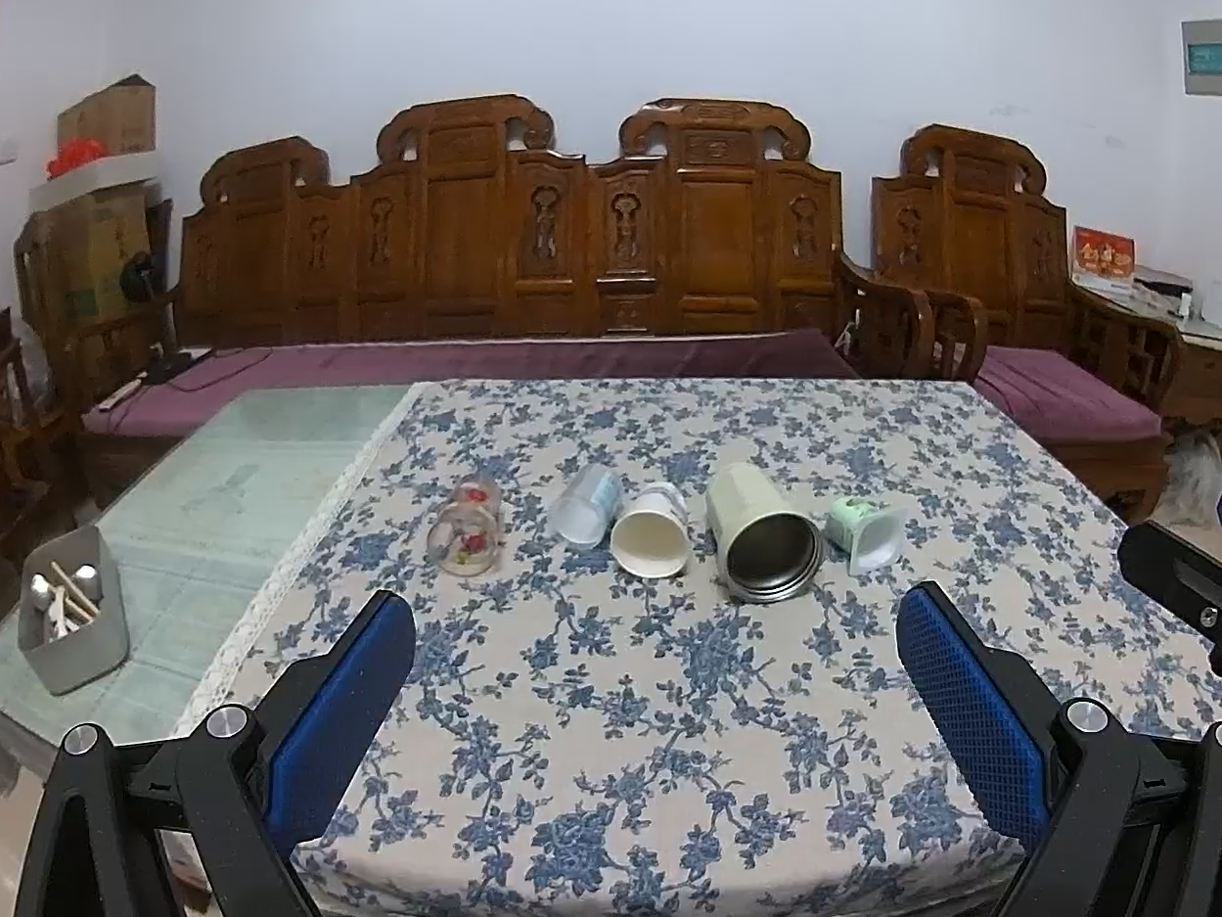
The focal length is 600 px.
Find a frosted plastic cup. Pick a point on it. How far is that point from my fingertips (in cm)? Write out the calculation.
Where the fingertips would meet: pixel (656, 579), depth ≈ 13.1 cm
Frosted plastic cup: pixel (585, 510), depth ≈ 57.0 cm
Forward = object depth − fingertip depth = 57.0 − 13.1 = 43.9 cm
Right of the fingertips ≈ -6.9 cm
Down from the fingertips ≈ 4.9 cm
Total distance = √(forward² + right² + down²) = √(43.9² + (-6.9)² + 4.9²) = 44.7 cm
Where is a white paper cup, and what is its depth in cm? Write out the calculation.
Position in the image: (650, 541)
Opposite edges: (611, 530), (688, 530)
Apparent span = 688 − 611 = 77 px
Real span ≈ 6.9 cm
Depth = focal length × real span / apparent span = 600 × 6.9 / 77 = 53.8 cm
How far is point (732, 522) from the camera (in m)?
0.506
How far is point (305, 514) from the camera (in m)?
0.615
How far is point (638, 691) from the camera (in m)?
0.423
